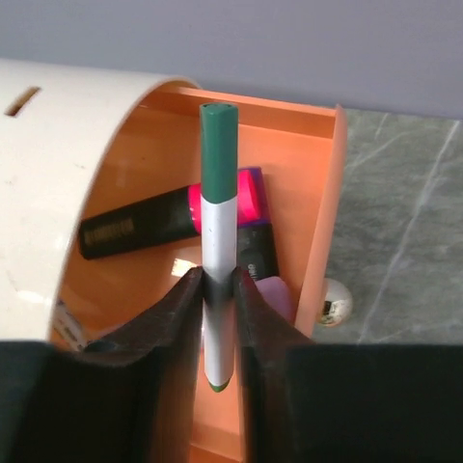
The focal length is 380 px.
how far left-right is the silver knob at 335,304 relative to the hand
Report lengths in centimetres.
5.2 cm right

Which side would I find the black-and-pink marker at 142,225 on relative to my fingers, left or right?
left

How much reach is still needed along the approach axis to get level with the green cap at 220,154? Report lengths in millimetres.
11 mm

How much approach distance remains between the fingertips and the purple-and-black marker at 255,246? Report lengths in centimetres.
3.9 cm

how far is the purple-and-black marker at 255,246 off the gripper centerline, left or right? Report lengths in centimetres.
1.7 cm right

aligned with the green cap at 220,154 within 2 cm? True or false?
false

